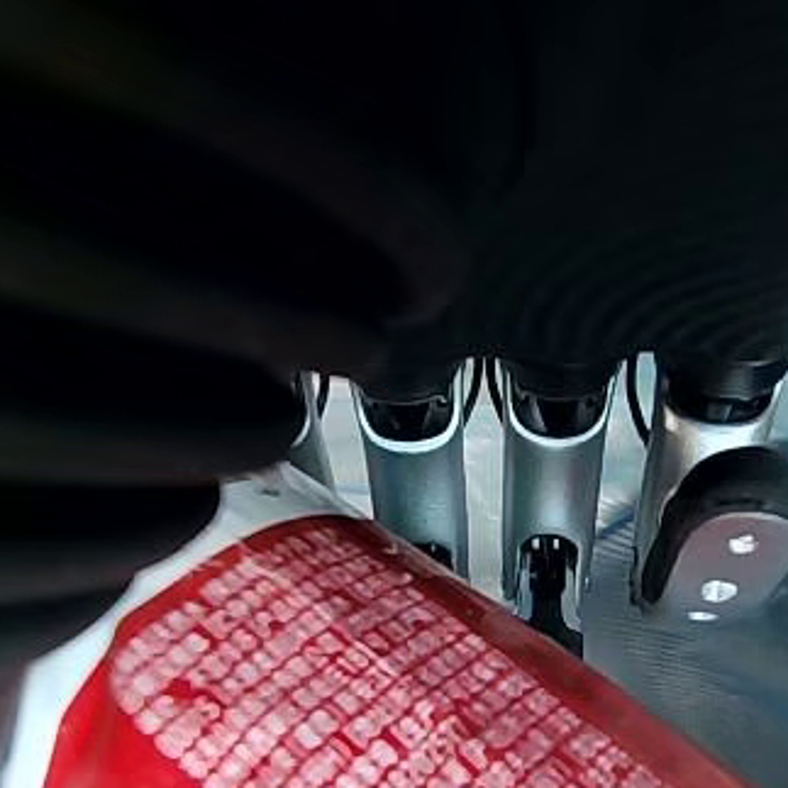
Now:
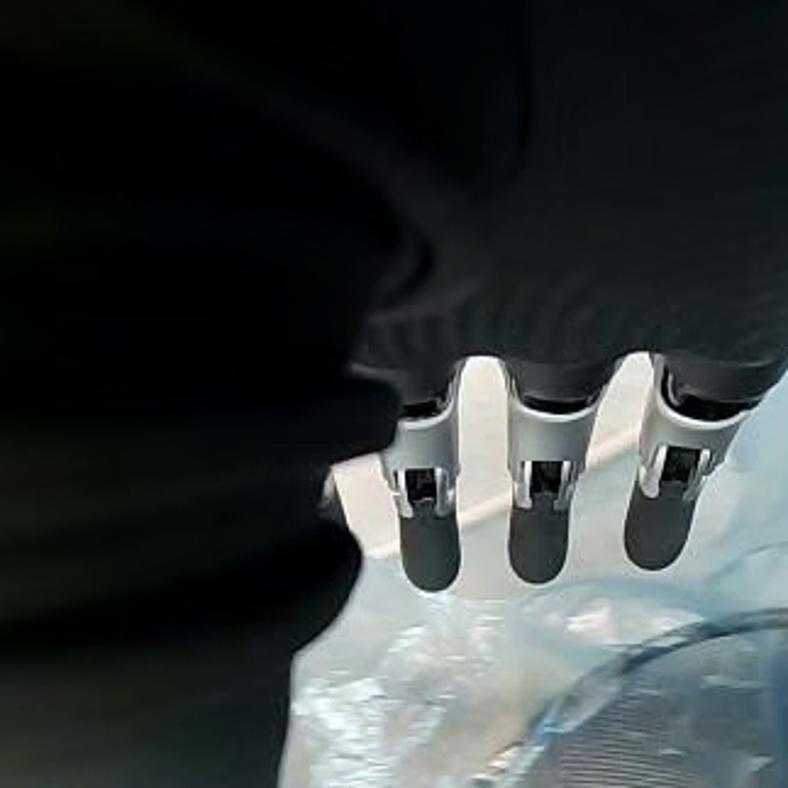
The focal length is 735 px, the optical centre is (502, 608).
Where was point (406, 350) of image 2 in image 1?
on the gripper
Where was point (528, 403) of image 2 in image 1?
on the gripper
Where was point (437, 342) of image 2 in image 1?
on the gripper
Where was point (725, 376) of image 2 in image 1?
on the gripper
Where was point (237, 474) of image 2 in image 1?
on the gripper
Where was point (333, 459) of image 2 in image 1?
on the gripper
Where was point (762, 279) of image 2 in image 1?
on the gripper
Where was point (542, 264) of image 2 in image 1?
on the gripper
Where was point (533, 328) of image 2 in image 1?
on the gripper
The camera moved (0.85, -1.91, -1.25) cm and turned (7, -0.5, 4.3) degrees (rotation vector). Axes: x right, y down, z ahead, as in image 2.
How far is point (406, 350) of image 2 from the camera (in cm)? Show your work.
Match in image 1: it moves with the camera, so can't triangulate
Depth by eye: about 7.4 cm
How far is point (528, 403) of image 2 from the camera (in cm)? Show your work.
Match in image 1: it moves with the camera, so can't triangulate
Depth by eye: about 12.6 cm
